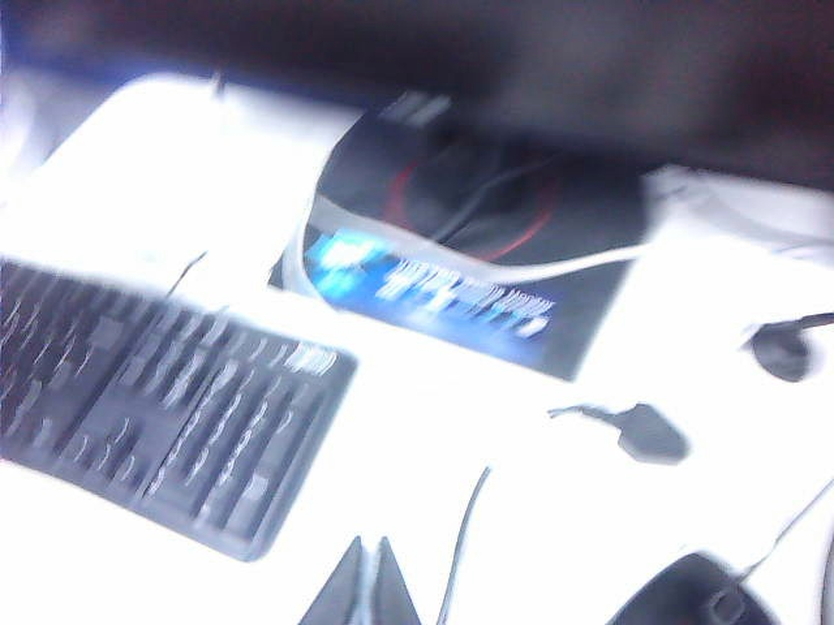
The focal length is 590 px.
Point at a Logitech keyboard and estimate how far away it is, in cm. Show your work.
Location: (189, 416)
Endpoints: (119, 503), (181, 304)
Span in the image = sqrt((181 - 119)^2 + (503 - 304)^2) = 208 px
Real span ≈ 14.2 cm
Depth = focal length * real span / span in the image = 590 * 14.2 / 208 = 40.3 cm
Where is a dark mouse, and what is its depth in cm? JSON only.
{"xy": [693, 591], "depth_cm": 28.3}
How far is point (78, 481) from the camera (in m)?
0.367
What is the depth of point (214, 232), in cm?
48.9
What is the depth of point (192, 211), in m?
0.507
